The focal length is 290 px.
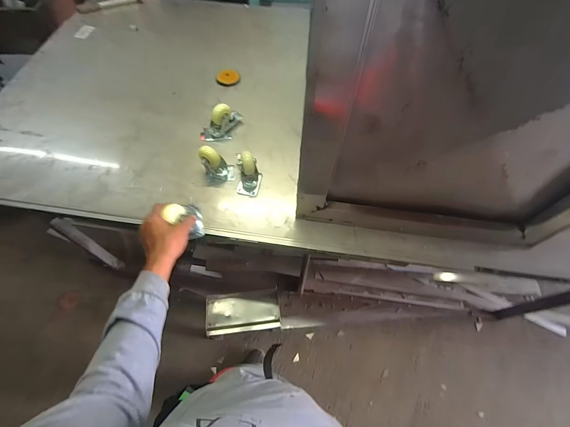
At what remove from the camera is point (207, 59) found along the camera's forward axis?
45.05 inches

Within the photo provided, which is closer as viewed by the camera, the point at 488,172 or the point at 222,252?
the point at 488,172

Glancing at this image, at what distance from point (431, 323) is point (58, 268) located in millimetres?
1880

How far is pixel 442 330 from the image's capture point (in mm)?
1358

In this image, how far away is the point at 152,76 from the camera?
106.9 cm

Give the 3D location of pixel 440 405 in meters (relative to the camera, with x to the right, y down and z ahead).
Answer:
(0.665, 0.821, 1.237)

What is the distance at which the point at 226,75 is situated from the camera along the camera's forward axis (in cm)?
110.5

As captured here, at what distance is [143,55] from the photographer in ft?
3.667

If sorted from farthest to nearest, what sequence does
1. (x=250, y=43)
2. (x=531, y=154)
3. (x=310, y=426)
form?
(x=250, y=43), (x=531, y=154), (x=310, y=426)

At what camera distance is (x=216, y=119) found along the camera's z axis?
92.7cm

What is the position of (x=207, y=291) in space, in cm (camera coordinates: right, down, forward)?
(-39.4, 39.7, 146.6)

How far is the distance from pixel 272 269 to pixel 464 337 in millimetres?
988

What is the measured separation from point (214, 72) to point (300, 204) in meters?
0.689

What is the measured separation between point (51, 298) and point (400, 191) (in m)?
1.706

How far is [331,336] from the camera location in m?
1.372

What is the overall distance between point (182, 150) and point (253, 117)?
0.276m

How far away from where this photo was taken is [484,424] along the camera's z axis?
46.91 inches

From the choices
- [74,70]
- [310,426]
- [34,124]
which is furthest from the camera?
[74,70]

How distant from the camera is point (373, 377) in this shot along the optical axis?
4.214 ft

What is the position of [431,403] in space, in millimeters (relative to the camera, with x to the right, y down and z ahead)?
(629, 817, 1242)

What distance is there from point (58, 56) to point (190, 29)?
507mm

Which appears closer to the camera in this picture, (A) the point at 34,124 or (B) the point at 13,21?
(A) the point at 34,124

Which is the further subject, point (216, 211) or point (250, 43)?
point (250, 43)
